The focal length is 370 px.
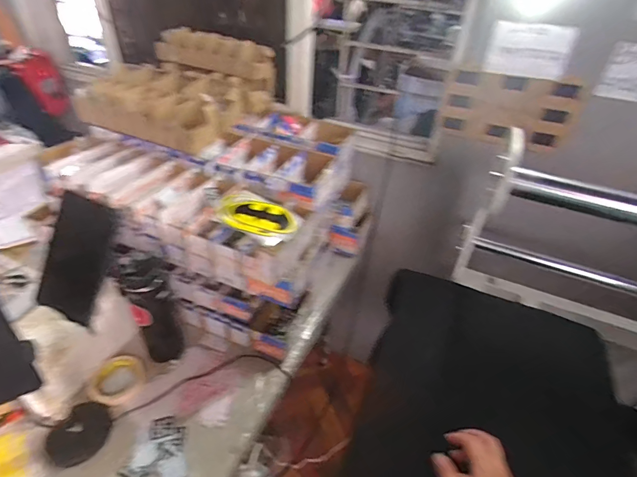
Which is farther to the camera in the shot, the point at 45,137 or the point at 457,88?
the point at 45,137

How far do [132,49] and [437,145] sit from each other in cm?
134.2

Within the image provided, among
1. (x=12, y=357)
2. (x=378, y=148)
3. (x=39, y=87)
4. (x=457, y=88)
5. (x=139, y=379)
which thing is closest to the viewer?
(x=12, y=357)

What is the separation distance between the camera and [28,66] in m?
1.351

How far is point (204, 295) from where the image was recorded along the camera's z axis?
2.608 feet

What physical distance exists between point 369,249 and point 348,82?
1.757 feet

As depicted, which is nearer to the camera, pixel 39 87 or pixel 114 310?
pixel 114 310

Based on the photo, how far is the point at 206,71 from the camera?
104.7 centimetres

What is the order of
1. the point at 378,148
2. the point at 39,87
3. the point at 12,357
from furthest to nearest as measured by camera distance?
the point at 39,87, the point at 378,148, the point at 12,357

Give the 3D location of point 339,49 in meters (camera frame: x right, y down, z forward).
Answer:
(0.062, -0.561, 1.097)

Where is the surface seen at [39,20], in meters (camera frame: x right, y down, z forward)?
(-1.053, -0.826, 1.398)

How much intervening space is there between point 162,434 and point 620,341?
1.133 metres

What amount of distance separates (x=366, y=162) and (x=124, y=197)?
2.091 ft

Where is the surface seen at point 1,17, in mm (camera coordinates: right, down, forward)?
(-1154, -806, 1348)

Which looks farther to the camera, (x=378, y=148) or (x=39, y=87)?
(x=39, y=87)

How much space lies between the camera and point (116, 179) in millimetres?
787

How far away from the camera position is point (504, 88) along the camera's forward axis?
82.3 cm

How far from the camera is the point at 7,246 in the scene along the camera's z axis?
1.082 metres

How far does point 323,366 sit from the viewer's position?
5.423ft

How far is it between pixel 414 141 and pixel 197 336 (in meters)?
0.768

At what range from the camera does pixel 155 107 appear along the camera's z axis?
2.727 feet

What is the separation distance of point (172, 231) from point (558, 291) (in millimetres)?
928

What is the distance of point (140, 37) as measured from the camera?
1.544 meters
